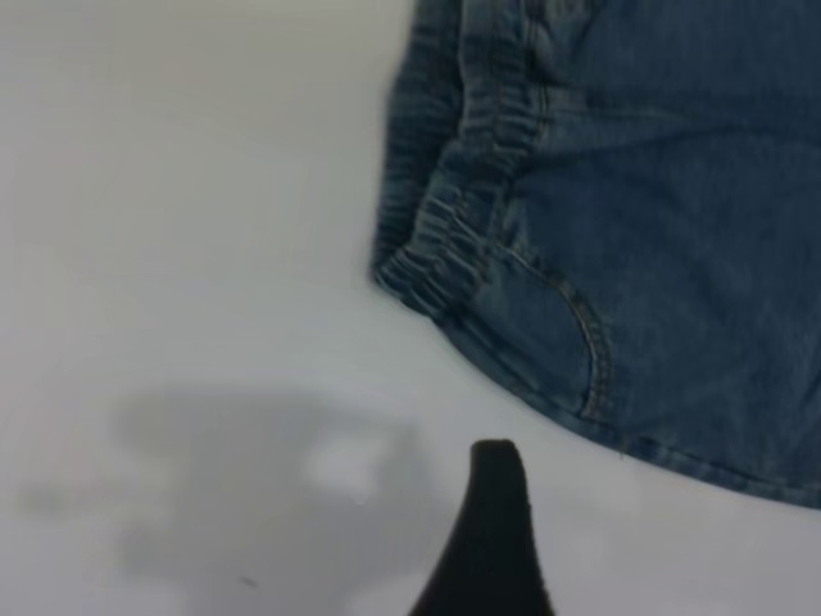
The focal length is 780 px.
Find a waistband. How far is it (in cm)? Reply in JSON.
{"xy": [466, 112], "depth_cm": 38.9}
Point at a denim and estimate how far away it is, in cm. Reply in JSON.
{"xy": [599, 208], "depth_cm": 40.5}
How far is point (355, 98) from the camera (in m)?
0.42
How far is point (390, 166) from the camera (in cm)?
39.8
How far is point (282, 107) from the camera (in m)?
0.41
